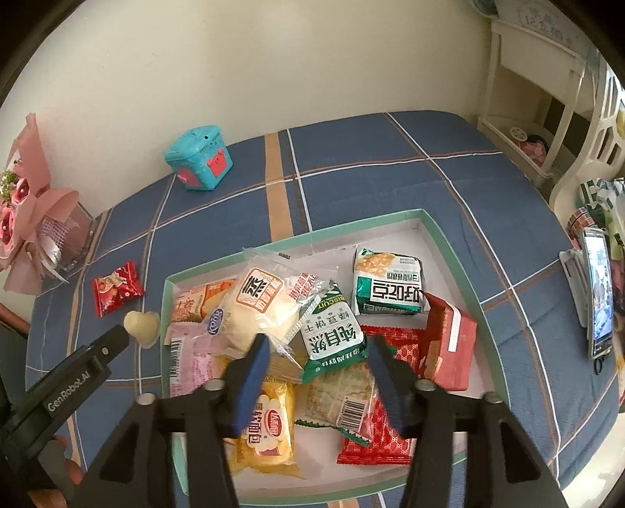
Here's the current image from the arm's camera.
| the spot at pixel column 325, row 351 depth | 6.0 in. |
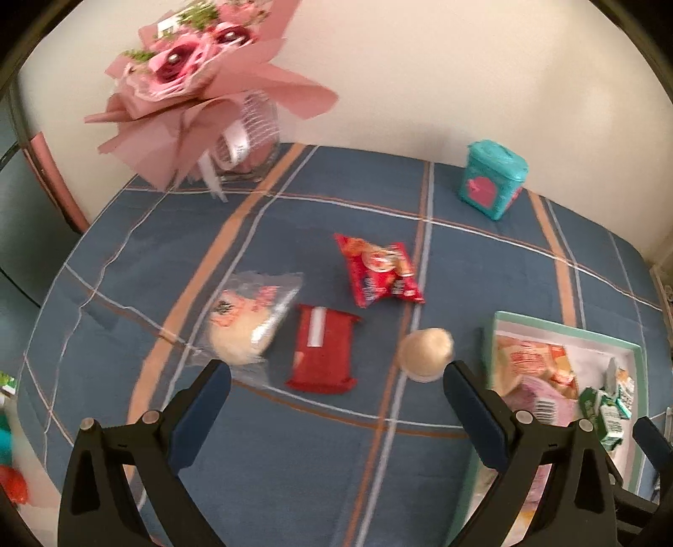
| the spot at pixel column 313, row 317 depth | 8.2 in. |
